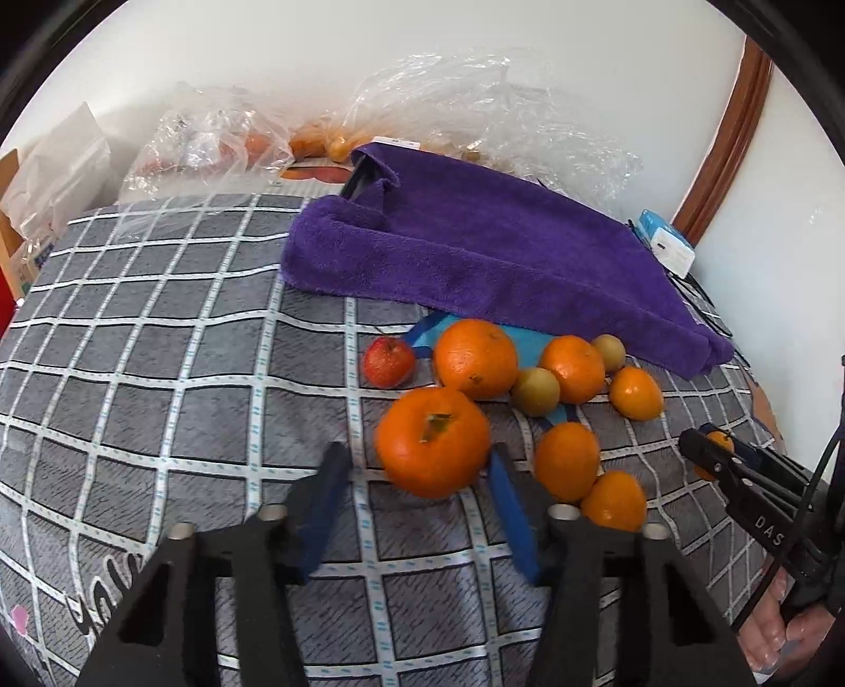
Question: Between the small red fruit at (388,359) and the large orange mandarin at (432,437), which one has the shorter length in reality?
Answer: the small red fruit

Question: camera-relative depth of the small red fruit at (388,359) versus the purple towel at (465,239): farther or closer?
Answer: closer

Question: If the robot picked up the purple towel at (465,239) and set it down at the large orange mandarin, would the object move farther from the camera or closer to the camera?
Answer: closer

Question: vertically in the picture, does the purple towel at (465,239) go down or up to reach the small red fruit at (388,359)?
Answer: down

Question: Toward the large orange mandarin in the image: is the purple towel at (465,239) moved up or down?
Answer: down

